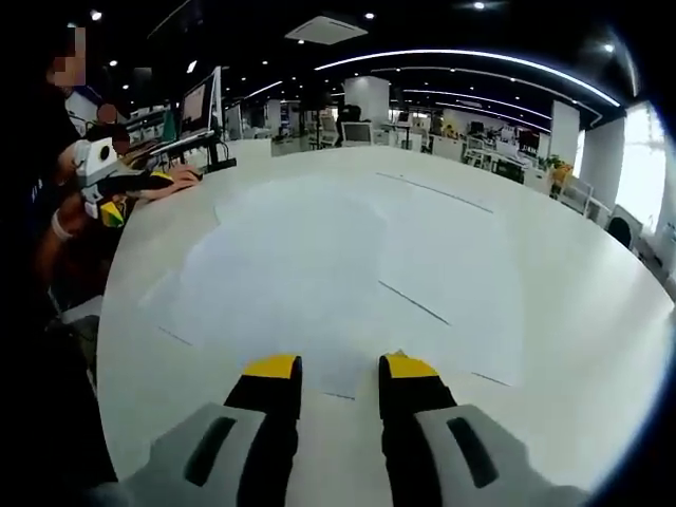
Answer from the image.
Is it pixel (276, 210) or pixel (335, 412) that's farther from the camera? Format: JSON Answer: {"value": "pixel (276, 210)"}
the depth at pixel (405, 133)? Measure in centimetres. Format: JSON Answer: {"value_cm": 323.3}
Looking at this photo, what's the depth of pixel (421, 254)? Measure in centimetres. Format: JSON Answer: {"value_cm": 22.5}
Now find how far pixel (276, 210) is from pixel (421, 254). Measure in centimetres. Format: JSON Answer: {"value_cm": 21.8}
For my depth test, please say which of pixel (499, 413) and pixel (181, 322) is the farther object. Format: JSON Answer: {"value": "pixel (181, 322)"}
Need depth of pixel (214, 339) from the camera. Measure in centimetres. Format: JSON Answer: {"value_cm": 13.3}
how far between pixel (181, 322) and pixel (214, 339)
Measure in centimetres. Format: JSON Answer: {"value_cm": 4.2}
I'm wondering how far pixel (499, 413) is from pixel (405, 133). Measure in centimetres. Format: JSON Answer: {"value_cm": 397.9}
